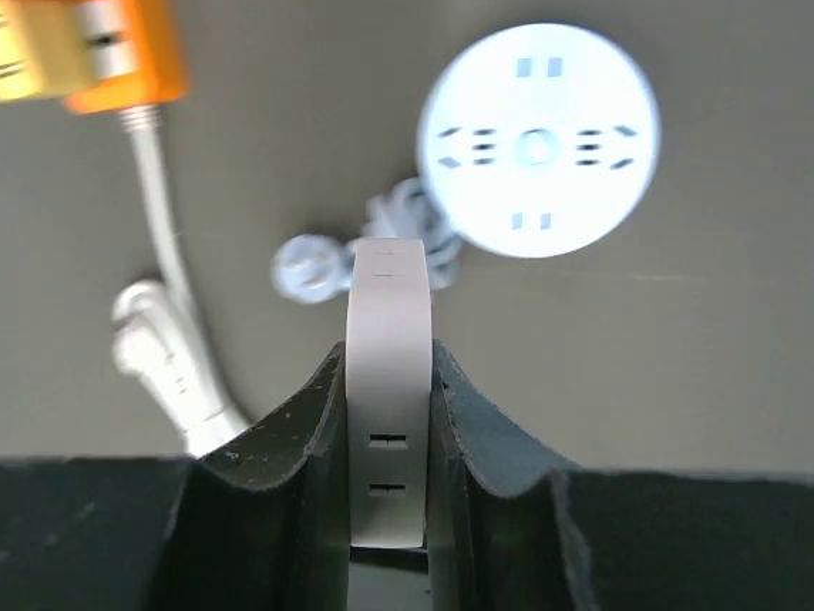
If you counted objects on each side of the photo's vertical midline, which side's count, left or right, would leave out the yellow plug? Right
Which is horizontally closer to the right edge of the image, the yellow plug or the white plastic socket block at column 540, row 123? The white plastic socket block
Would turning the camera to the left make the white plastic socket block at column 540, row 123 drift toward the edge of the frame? Yes
